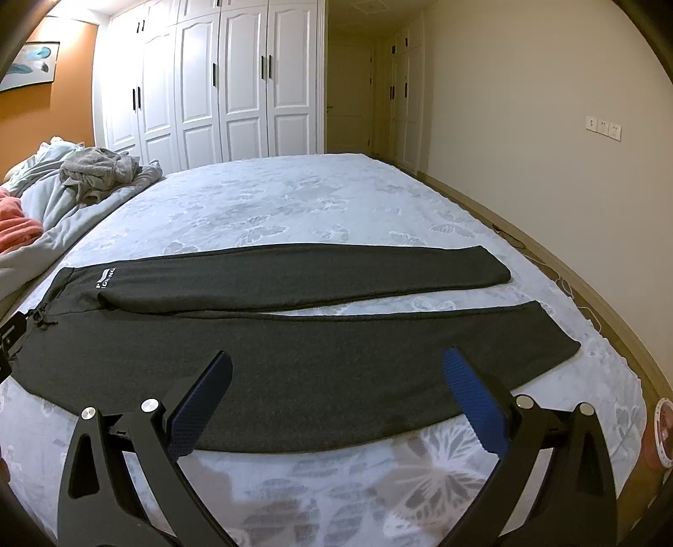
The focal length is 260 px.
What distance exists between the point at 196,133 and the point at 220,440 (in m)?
2.33

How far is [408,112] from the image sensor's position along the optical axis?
9.002ft

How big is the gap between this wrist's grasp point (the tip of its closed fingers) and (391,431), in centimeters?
11.1

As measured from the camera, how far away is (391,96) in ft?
10.12

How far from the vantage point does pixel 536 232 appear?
133.1 cm

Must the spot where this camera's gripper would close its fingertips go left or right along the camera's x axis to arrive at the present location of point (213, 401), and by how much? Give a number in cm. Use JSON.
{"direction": "left", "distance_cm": 5.1}

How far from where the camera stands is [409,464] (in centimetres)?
15.3

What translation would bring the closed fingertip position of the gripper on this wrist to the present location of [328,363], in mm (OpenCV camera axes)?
(-8, 50, 110)

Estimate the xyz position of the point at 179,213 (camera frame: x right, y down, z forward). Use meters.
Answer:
(-0.466, -0.180, 0.656)

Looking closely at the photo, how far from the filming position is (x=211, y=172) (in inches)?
45.68

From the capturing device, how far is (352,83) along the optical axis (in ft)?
10.81

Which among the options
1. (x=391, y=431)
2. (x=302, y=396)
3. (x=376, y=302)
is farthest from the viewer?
(x=376, y=302)

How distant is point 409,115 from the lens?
273.2 cm

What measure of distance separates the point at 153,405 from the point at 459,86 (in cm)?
268.6

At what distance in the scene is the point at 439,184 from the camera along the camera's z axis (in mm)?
2447

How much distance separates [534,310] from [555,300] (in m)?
0.09

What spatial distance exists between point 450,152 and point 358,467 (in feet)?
8.63

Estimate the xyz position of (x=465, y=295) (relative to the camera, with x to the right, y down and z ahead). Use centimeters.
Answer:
(18.4, 3.1, 33.6)

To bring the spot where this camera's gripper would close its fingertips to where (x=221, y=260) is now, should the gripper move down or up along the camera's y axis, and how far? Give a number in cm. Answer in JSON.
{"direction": "up", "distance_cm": 5.8}

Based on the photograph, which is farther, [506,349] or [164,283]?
[164,283]

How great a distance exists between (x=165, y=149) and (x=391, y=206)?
2203 millimetres

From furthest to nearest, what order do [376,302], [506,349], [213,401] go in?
[376,302] > [506,349] > [213,401]

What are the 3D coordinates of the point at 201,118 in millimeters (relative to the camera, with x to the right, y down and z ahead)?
(-1131, -1301, 1675)

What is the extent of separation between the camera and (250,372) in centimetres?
22.7

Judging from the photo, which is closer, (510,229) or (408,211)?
(408,211)

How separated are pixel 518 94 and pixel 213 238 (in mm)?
2020

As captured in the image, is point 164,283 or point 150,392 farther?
point 164,283
